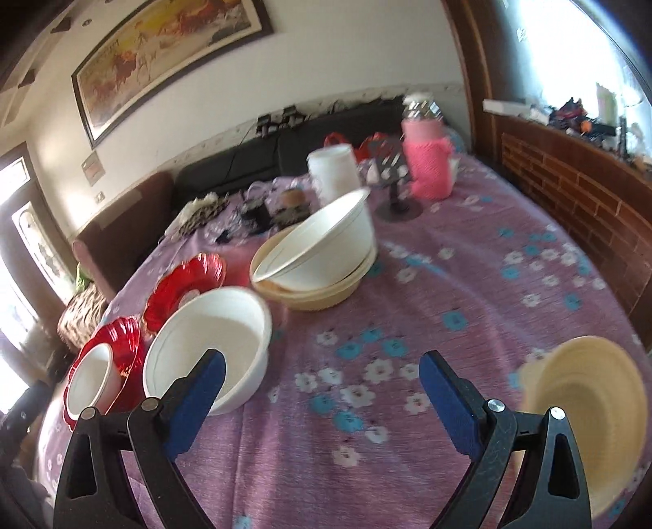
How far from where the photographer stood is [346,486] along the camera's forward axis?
0.136 metres

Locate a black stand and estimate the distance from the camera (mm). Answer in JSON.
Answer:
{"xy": [397, 204], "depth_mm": 412}

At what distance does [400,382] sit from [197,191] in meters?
1.735

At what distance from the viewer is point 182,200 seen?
1521 mm

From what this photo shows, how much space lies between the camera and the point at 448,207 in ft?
1.198

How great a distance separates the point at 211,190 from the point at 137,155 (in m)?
0.940

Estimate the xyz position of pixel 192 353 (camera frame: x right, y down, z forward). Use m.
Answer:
(-0.149, 0.084, 0.253)

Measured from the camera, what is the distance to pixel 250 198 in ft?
1.526

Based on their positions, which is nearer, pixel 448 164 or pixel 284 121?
pixel 448 164

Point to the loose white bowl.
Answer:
(211, 346)

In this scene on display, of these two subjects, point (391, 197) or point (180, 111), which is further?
point (180, 111)

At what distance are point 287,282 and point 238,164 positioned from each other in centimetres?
146.9

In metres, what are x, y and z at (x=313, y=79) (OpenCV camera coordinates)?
(-0.057, -1.310, 1.234)

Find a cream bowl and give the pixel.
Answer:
[591,407]

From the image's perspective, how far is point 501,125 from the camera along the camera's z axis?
2.781ft

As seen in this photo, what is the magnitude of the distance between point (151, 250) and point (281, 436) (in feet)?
5.104

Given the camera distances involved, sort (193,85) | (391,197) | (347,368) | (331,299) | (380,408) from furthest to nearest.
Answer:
(193,85), (391,197), (331,299), (347,368), (380,408)

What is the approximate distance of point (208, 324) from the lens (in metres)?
0.266

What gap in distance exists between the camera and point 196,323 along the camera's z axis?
262mm

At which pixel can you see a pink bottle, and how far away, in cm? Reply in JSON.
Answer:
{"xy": [428, 162], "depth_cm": 34.7}

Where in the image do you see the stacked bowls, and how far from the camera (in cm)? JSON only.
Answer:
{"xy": [321, 259], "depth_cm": 21.3}

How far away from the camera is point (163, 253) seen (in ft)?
1.810

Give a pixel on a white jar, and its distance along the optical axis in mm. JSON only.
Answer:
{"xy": [334, 173], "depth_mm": 406}
